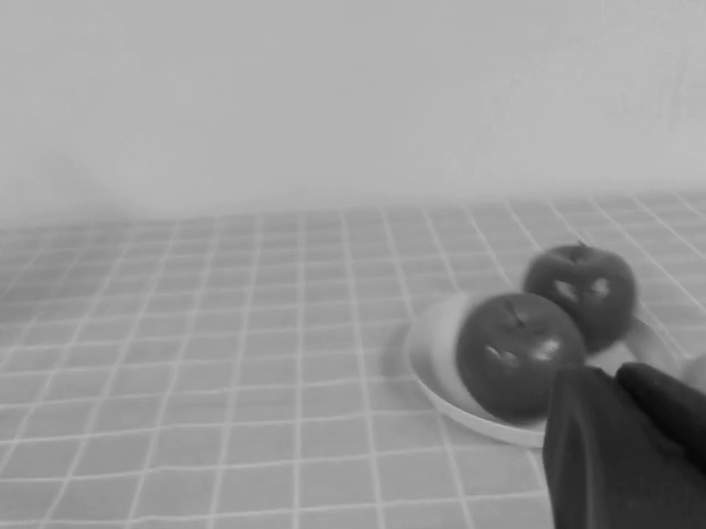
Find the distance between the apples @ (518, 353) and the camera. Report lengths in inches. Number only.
16
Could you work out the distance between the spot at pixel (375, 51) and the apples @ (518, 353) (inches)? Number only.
16
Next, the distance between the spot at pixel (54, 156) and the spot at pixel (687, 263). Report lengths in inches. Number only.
26
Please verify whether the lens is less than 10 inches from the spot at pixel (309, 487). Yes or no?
no
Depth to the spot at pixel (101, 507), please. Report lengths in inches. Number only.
15
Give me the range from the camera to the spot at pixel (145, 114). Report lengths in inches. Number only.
28
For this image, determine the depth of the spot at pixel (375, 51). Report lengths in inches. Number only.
27
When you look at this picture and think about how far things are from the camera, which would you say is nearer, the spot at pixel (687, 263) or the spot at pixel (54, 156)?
spot at pixel (687, 263)
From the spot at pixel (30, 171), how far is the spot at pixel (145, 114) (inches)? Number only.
6
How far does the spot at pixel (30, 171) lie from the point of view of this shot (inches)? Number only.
29
